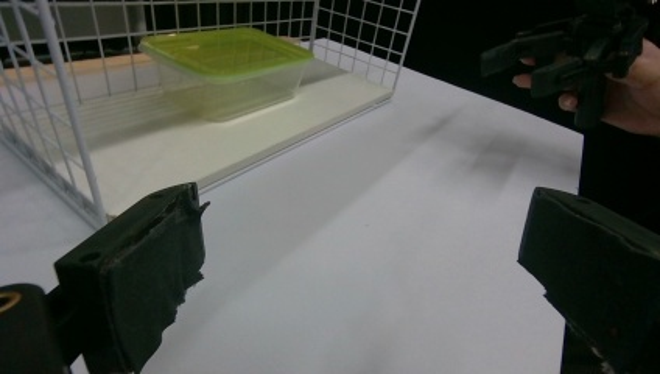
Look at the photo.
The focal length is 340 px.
Input: Who is nearer to the camera, the point at (366, 97) or the point at (214, 324)?
Output: the point at (214, 324)
Input: How far away does the point at (562, 204) sit from the point where this was shot?
Output: about 78mm
Input: how far apart the point at (86, 116) and the point at (195, 317)
Output: about 215mm
